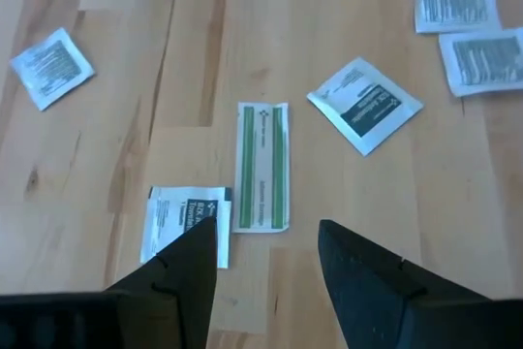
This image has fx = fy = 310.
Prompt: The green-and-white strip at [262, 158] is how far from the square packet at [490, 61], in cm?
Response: 16.5 cm

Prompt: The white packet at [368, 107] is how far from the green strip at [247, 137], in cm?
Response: 8.2 cm

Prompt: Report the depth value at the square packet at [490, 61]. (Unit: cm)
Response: 20.6 cm

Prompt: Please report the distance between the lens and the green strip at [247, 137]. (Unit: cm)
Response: 21.3 cm

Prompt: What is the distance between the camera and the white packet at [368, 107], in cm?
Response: 20.6 cm

